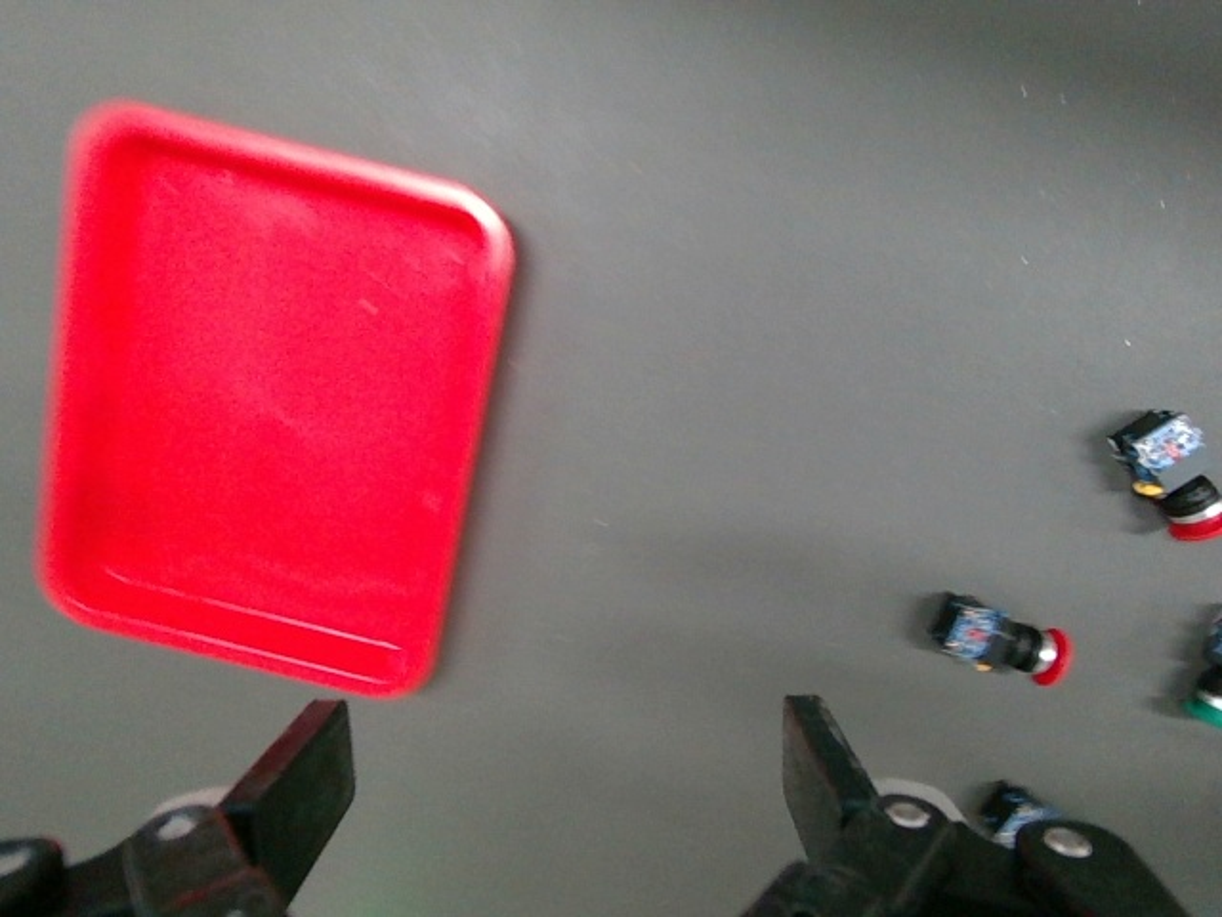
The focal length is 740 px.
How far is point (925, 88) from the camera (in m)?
0.432
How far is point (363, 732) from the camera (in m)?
0.525
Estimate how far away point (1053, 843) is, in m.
0.096
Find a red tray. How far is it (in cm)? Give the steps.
Pixel: (281, 310)
Endpoints: (203, 652), (303, 148)
Apparent size = sqrt((303 - 203)^2 + (652 - 148)^2) = 514 px
Real size: about 33.1 cm
Distance from the camera = focal length * real size / apparent size = 740 * 33.1 / 514 = 47.7 cm
